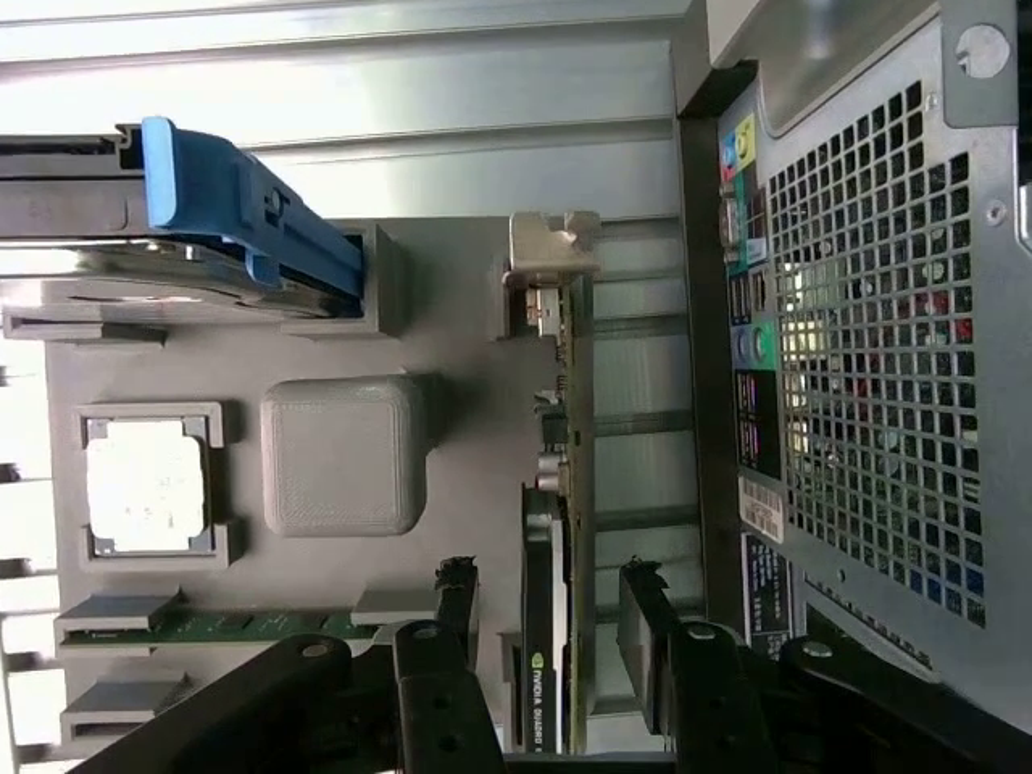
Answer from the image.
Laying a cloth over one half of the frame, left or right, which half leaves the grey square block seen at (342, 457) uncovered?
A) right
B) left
A
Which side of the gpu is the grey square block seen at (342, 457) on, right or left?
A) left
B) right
A
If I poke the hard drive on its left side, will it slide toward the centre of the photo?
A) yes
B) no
A
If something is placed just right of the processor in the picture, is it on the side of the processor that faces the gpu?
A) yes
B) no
A
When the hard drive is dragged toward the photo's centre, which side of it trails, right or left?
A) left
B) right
A
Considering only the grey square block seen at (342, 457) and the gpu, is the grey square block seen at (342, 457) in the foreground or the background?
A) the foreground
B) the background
A
